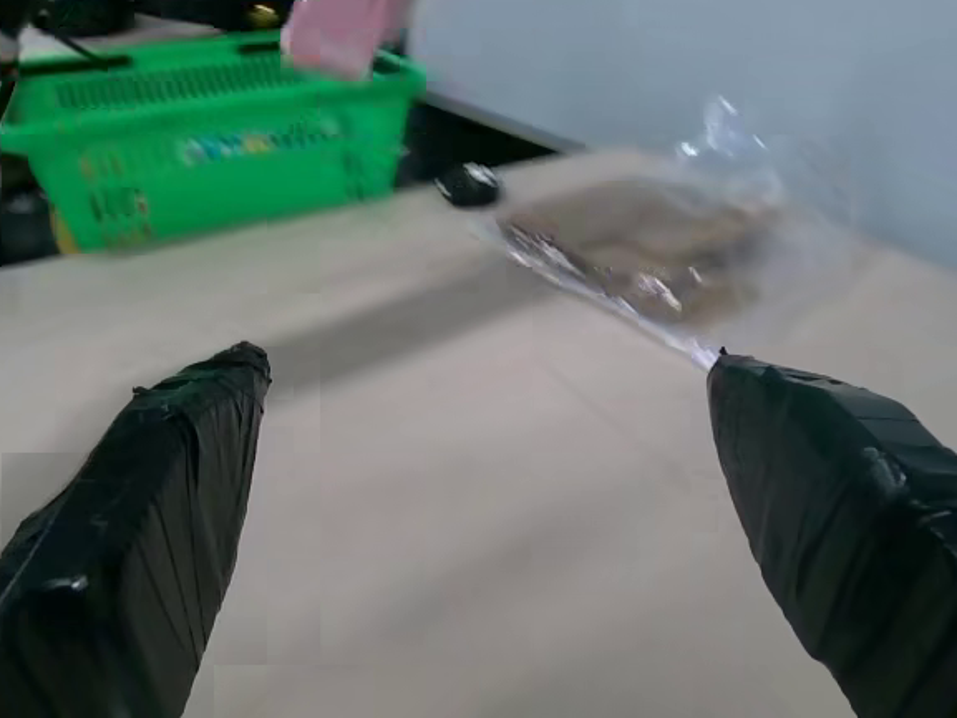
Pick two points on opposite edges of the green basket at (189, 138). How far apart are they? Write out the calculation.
Actual size ≈ 35.8 cm
Edges: (28, 160), (406, 109)
Size in the image = √((406 − 28)² + (160 − 109)²) = 381 px
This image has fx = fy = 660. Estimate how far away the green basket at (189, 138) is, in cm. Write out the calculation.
Depth = focal length × actual size ÷ size in the image = 660 × 35.8 ÷ 381 = 62.0 cm
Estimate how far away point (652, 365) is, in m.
0.437
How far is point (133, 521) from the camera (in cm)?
6.0
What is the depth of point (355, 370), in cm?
44.8
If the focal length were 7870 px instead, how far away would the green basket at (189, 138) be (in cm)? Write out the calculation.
Depth = focal length × actual size ÷ size in the image = 7870 × 35.8 ÷ 381 = 739.5 cm
